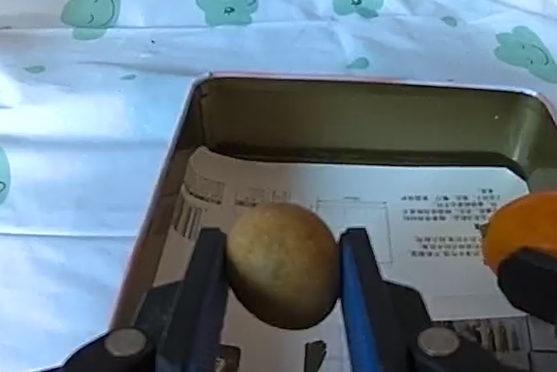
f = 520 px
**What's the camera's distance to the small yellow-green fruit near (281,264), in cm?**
Maybe 10.4 cm.

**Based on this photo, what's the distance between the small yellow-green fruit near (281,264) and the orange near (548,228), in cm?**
7.3 cm or so.

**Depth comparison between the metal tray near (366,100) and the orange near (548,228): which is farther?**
I think the metal tray.

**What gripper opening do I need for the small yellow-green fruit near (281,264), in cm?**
I'd estimate 2.4 cm.

